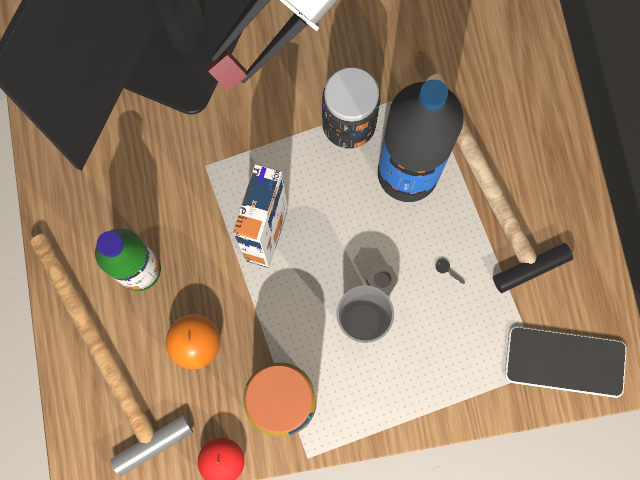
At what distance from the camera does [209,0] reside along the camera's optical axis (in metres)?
1.335

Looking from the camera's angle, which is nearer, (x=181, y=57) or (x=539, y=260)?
(x=539, y=260)

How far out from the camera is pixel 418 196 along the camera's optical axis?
125.5cm

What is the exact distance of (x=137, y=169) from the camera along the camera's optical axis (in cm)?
129.2

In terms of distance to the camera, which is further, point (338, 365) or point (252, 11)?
point (338, 365)

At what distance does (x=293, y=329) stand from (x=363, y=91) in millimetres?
337

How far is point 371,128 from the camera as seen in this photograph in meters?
1.245

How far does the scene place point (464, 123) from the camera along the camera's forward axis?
4.197 feet

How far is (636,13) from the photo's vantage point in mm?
1327

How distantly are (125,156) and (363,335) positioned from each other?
1.397 feet

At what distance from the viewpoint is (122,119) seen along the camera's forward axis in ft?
4.291

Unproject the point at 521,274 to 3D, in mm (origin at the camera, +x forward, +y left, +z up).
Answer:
(1231, -275, -47)

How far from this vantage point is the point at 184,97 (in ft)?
4.278

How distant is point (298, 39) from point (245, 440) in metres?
0.582

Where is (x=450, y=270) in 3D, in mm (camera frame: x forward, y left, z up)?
(1256, -182, -42)

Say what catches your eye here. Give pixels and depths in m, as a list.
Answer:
- nut (383, 270): 1.240 m

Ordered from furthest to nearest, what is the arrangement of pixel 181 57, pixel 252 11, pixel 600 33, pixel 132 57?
pixel 600 33 > pixel 181 57 > pixel 132 57 > pixel 252 11

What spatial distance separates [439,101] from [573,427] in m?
1.375
